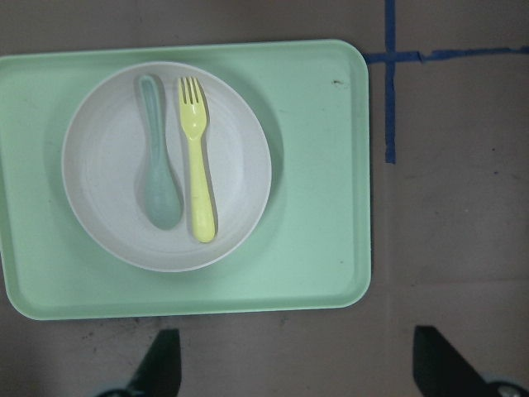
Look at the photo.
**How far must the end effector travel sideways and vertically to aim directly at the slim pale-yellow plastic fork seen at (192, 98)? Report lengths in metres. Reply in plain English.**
0.085 m to the left and 0.132 m up to line up with the slim pale-yellow plastic fork seen at (192, 98).

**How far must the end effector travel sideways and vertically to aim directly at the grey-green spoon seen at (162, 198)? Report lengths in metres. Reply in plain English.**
0.119 m to the left and 0.036 m up to line up with the grey-green spoon seen at (162, 198).

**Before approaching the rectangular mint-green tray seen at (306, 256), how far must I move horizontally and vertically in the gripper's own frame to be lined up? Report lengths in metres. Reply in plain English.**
The alignment correction needed for the rectangular mint-green tray seen at (306, 256) in the gripper frame is 0.028 m to the right and 0.026 m down.

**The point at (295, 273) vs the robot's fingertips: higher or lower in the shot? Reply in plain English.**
In the shot, the point at (295, 273) appears higher than the robot's fingertips.

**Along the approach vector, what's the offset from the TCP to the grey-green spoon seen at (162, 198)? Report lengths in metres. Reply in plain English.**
Approximately 0.231 m.

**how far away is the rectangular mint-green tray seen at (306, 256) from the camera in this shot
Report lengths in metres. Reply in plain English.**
It's about 0.400 m away.

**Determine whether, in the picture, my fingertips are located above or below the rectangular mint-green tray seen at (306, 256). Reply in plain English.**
In the picture, the fingertips are below the rectangular mint-green tray seen at (306, 256).

